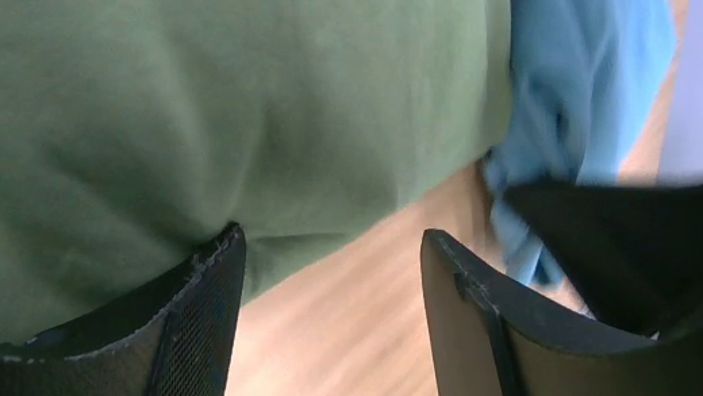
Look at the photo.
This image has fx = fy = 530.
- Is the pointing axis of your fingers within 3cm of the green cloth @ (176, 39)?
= nope
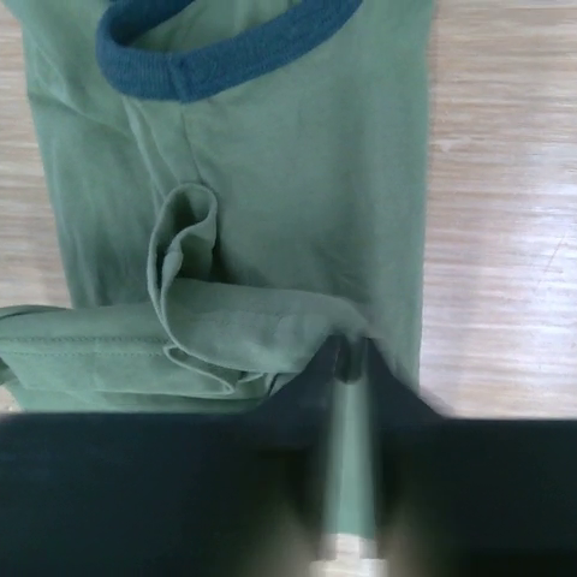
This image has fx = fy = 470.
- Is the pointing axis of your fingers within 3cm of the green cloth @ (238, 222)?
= nope
